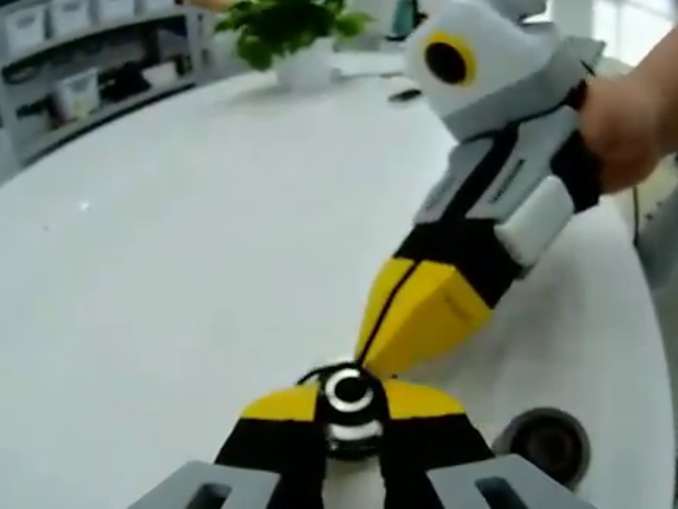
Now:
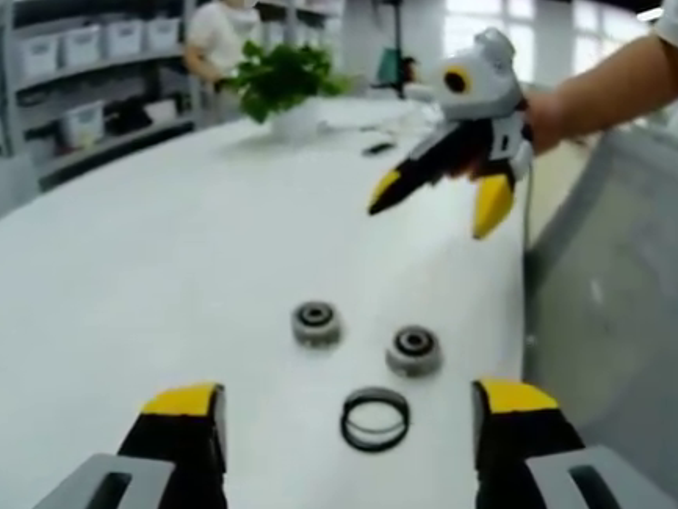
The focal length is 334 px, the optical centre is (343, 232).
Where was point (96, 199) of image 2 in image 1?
[65, 173]
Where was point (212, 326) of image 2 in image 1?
[162, 393]
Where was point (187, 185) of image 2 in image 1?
[167, 146]
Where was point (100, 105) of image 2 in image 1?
[95, 73]
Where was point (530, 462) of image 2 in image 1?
on the gripper
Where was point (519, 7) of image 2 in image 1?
out of view
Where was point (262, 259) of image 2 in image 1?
[252, 254]
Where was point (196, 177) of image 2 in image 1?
[180, 136]
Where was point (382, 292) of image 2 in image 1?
hidden
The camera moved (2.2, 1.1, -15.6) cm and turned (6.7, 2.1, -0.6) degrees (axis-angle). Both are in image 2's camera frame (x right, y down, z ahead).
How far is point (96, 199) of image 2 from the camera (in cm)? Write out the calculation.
Same point in image 1: (65, 173)
Lens distortion: too large to triangulate
Depth by eye ≈ 61.3 cm
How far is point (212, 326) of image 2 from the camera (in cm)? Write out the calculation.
Same point in image 1: (162, 393)
Lens distortion: too large to triangulate
Depth by eye ≈ 27.9 cm
